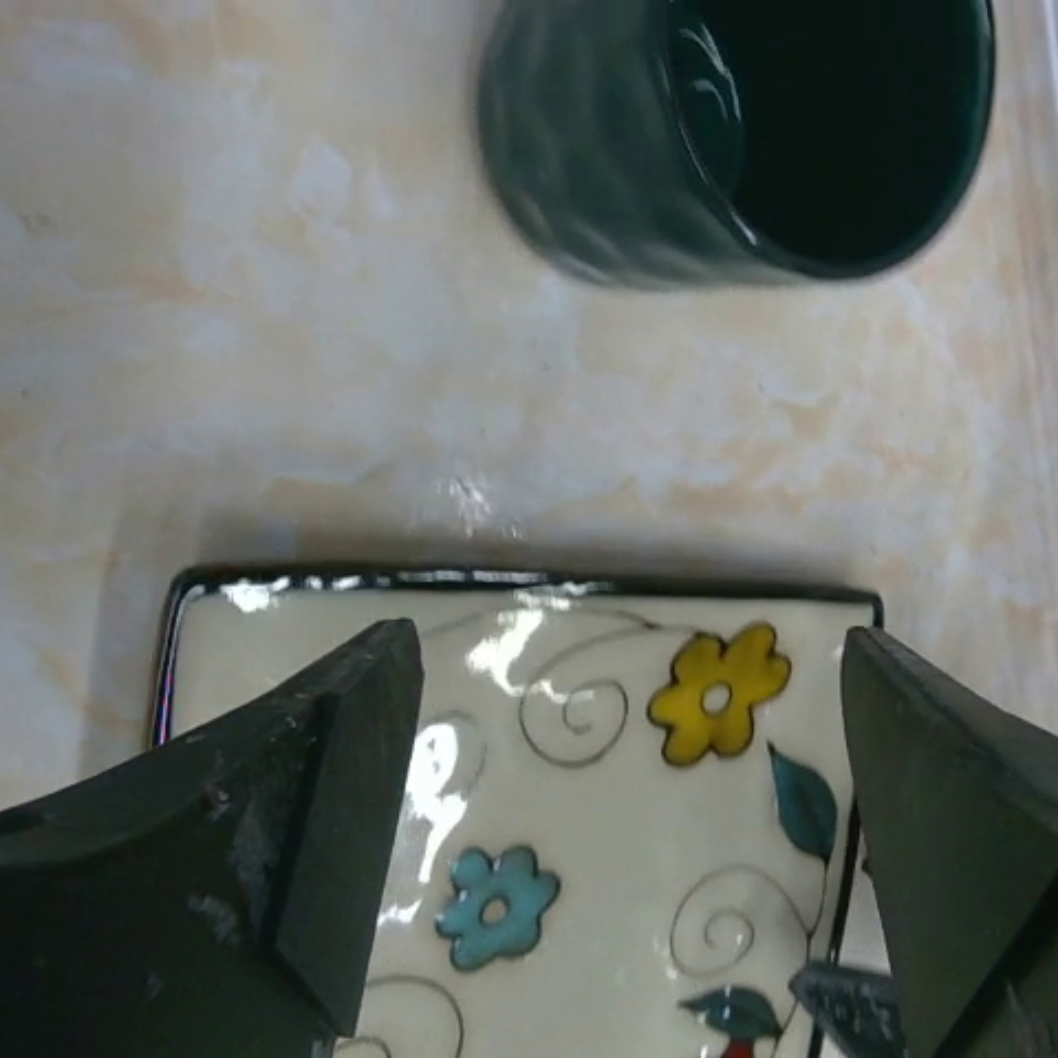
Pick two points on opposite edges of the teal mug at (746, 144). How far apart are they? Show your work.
Real size ~ 11.3 cm
Endpoints: (481, 144), (981, 144)
Size in the image = 981 - 481 = 500 px
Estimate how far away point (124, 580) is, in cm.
20.5
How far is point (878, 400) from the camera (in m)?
0.318
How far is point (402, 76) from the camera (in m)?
0.220
